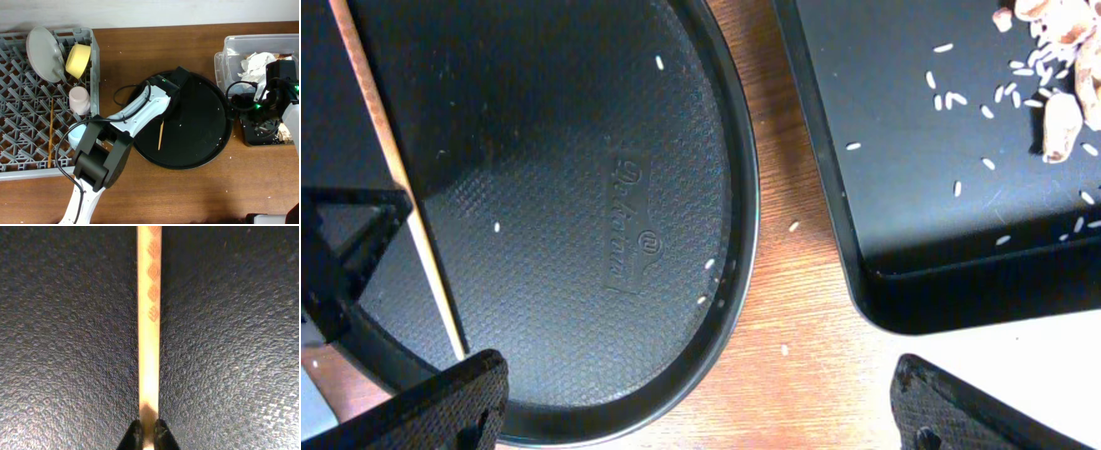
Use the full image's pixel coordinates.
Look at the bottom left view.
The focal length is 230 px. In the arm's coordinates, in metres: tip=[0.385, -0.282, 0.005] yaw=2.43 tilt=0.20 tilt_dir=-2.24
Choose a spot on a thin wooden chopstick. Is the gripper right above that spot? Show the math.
Thin wooden chopstick: at (150, 330)
Spot straight below the gripper: (148, 428)
Gap right in the picture ≈ 0.000 m
Gap up in the picture ≈ 0.043 m
Picture right, in the arm's axes = (cos(yaw), sin(yaw)) = (cos(2.43), sin(2.43)) = (-0.757, 0.653)
Picture up, in the arm's axes = (-sin(yaw), cos(yaw)) = (-0.653, -0.757)
Move = gap right × picture right + gap up × picture up = 0.000 × (-0.757, 0.653) + 0.043 × (-0.653, -0.757) = (-0.028, -0.033) m
Target = tip + move = (0.385, -0.282) + (-0.028, -0.033) = (0.357, -0.315) m
Distance to move = √((-0.028)² + (-0.033)²) = 0.043 m
Lined up (within 0.02 m)? 0.043 ≥ 0.02, so no
